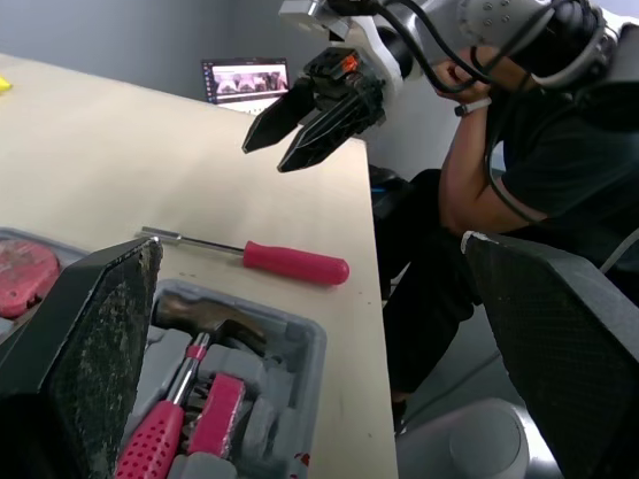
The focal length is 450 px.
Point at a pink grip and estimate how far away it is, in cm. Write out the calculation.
Pixel: (147, 458)
Opposite edges: (132, 435), (175, 451)
Apparent span = √((175 − 132)² + (451 − 435)²) = 46 px
True span ≈ 2.1 cm
Distance = focal length × true span ÷ apparent span = 450 × 2.1 ÷ 46 = 20.5 cm
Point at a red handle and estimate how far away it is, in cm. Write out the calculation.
Pixel: (310, 267)
Opposite edges: (244, 254), (348, 274)
Apparent span = √((348 − 244)² + (274 − 254)²) = 106 px
True span ≈ 8.3 cm
Distance = focal length × true span ÷ apparent span = 450 × 8.3 ÷ 106 = 35.2 cm
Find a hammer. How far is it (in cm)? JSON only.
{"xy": [214, 321], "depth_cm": 27.6}
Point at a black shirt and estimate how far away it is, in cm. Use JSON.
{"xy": [555, 154], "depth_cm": 76.7}
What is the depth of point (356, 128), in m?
0.32
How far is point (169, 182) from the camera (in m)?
0.46
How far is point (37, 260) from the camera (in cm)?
29.0
